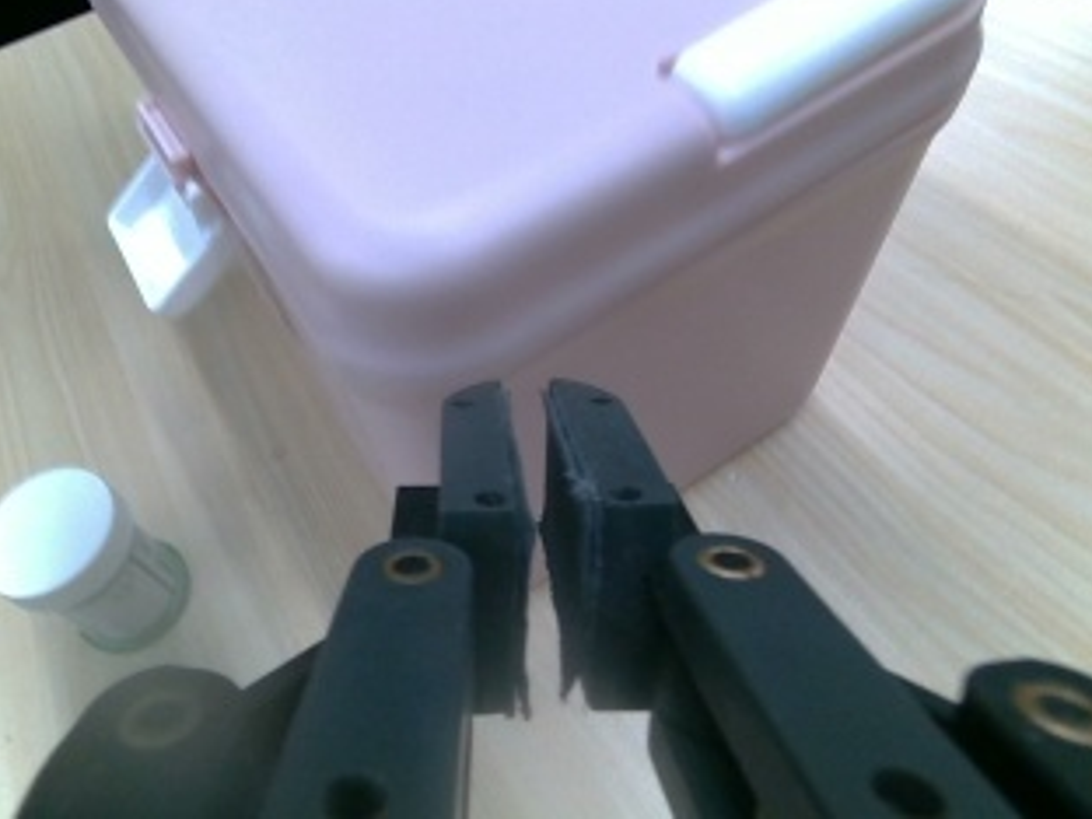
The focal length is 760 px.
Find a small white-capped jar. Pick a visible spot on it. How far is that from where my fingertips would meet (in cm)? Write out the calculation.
Where the fingertips would meet: pixel (517, 442), depth: about 11.2 cm
Small white-capped jar: pixel (68, 558), depth: about 21.0 cm
Forward = object depth - fingertip depth = 21.0 - 11.2 = 9.8 cm
Right of the fingertips: about -11.6 cm
Down from the fingertips: about 3.8 cm
Distance = sqrt(forward^2 + right^2 + down^2) = sqrt(9.8^2 + (-11.6)^2 + 3.8^2) = 15.7 cm
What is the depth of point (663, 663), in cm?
7.8
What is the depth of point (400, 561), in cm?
7.1
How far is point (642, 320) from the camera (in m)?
0.154
